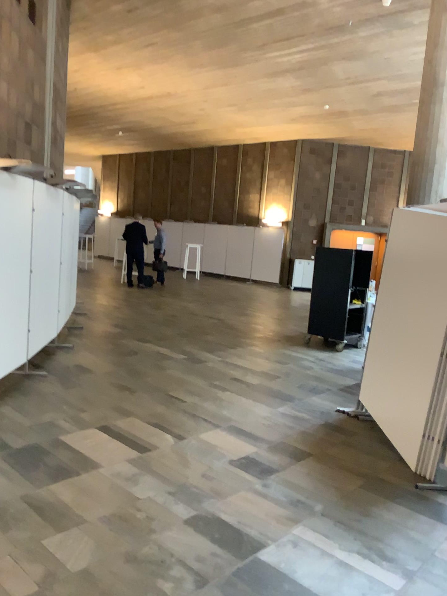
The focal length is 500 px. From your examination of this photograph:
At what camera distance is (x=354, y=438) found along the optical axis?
4030 millimetres

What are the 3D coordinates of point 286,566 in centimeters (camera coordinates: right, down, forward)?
(30, 130, 240)

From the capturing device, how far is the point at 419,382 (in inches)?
137

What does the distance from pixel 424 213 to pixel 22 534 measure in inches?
133

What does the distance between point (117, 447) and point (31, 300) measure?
216 cm

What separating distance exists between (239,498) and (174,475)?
468mm

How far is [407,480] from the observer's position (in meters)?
3.37

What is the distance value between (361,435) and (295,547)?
68.6 inches

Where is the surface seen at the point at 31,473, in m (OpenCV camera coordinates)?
(-1.18, 1.07, 3.04)

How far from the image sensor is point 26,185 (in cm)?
465

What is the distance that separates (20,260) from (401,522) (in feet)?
12.2

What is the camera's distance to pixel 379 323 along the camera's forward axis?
4.25 meters

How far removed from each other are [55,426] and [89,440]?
0.37 metres

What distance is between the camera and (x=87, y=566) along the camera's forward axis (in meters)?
2.27

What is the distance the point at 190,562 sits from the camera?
93.3 inches

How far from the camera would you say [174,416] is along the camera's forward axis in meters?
4.17

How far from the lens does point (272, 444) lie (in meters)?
3.76

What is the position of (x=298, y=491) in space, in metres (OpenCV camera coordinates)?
(0.46, 1.20, 3.08)
